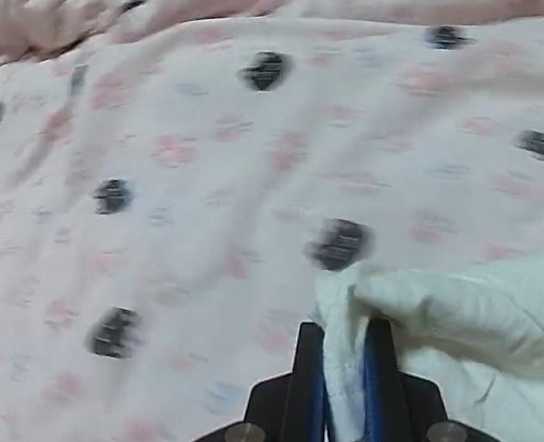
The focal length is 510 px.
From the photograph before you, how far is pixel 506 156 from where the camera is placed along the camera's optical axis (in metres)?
0.292

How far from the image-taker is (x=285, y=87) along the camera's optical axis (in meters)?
0.352

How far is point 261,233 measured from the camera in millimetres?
299

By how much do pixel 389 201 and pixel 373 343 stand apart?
0.196 metres

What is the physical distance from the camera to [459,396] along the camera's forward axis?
0.121 meters

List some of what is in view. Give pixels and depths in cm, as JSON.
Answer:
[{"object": "pink patterned duvet", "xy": [273, 111], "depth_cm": 34.9}]

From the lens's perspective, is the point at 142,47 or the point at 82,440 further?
the point at 142,47

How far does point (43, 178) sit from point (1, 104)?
0.122 metres

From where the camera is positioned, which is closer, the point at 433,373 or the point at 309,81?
the point at 433,373

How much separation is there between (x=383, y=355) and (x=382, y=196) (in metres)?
0.205

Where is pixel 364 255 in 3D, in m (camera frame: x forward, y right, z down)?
(0.276, 0.050, 0.019)

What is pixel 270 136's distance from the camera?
34.0 cm

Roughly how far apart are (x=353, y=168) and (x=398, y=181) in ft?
0.103

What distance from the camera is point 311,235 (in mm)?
293

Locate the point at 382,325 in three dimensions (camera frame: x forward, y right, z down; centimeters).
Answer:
(11.6, 2.5, 2.5)

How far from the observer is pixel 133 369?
0.845 feet

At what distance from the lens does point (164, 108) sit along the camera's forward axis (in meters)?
0.369

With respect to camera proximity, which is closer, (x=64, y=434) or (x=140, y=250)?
(x=64, y=434)
